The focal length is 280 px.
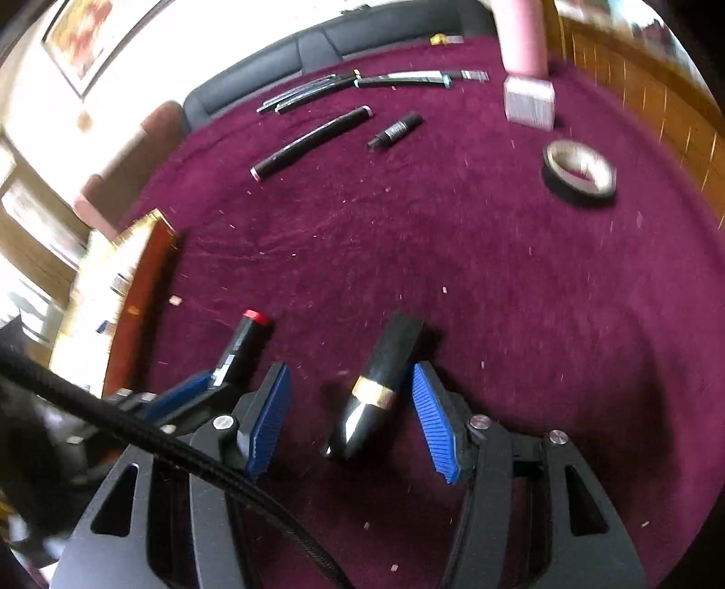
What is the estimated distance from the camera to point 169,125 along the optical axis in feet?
3.921

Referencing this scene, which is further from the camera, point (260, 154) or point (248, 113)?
point (248, 113)

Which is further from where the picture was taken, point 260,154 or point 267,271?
point 260,154

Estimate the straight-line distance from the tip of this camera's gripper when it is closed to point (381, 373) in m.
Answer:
0.023

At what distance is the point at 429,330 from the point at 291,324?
7.8 cm

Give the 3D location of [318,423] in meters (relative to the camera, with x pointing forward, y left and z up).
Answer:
(0.127, 0.015, -0.061)

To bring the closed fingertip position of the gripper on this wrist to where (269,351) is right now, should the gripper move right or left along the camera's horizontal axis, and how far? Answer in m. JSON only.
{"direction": "left", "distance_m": 0.047}

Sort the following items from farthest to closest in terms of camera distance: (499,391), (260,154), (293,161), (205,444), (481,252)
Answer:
(260,154) → (293,161) → (481,252) → (499,391) → (205,444)

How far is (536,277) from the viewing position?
120 millimetres

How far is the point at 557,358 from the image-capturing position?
0.099 m

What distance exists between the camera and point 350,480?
108mm

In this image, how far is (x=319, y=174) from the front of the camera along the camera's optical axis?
0.749 feet

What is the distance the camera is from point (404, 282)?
5.81 inches

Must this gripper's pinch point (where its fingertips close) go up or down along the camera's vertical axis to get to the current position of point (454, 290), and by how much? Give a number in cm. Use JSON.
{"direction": "up", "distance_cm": 4.1}

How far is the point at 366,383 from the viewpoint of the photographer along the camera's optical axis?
0.366 ft

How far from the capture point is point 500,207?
0.147m

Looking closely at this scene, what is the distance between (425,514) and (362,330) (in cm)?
9.6

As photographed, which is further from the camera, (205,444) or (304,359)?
(304,359)

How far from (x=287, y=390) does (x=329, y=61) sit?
4.649 ft

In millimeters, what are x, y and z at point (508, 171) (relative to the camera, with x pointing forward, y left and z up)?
(158, -112, 89)

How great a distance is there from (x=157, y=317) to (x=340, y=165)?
0.222m

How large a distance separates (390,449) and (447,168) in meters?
0.182

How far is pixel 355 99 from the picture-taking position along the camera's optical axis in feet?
0.975

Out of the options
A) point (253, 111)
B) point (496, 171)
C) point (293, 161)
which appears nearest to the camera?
point (496, 171)

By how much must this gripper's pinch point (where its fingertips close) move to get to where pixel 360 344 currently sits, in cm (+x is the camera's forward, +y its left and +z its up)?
(1.1, -0.5, 1.3)

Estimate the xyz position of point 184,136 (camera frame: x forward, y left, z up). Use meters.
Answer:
(1.298, 1.011, 1.001)

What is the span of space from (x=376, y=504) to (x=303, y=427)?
2.10 inches
